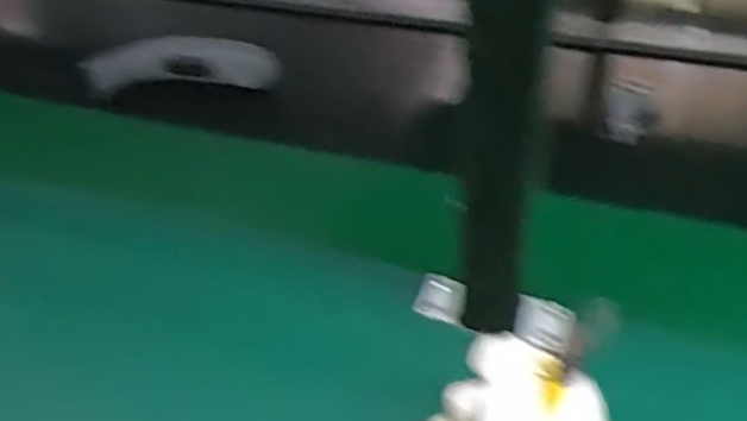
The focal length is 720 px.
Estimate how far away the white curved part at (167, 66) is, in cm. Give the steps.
Endpoints: (84, 71), (277, 58)
Physical size ≈ 22.1 cm
Size in pixels = √((277 - 84)² + (71 - 58)²) = 193 px
Depth = focal length × physical size / size in pixels = 720 × 22.1 / 193 = 82.4 cm
